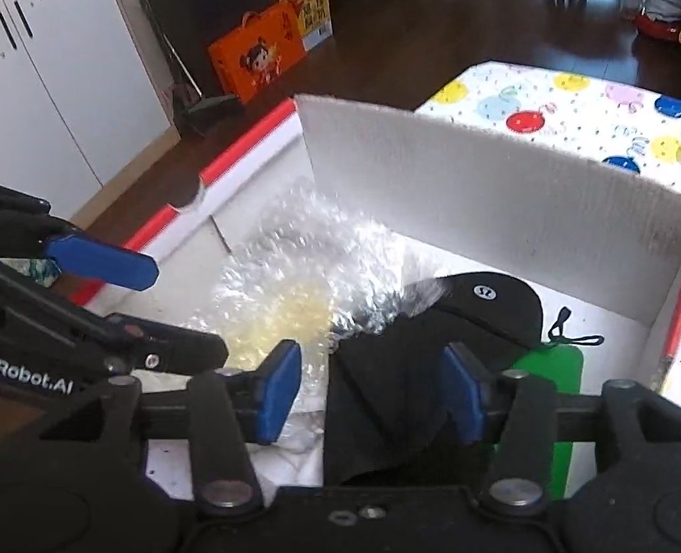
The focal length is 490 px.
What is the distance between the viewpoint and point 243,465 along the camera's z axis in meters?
0.066

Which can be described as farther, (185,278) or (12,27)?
(12,27)

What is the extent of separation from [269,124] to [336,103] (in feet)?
0.159

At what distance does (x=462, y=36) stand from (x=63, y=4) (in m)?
1.757

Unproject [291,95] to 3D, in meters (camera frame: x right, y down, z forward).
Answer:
(-0.219, -0.772, 1.989)

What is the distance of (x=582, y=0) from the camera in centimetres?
218.4

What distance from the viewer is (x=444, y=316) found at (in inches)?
9.72

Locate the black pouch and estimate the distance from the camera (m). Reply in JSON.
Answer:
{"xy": [483, 306], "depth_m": 0.256}

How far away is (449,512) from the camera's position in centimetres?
5.5

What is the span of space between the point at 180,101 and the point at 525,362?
6.861 feet

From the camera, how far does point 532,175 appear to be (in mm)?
261

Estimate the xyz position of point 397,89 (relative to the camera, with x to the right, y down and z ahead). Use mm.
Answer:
(225, -754, 1862)

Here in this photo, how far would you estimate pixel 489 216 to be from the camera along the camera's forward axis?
305mm

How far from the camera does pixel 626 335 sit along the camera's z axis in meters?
0.276

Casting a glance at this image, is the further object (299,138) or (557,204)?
(299,138)

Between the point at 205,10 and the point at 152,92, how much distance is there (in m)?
0.432

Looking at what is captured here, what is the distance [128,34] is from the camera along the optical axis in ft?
4.987

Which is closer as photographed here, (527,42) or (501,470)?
(501,470)
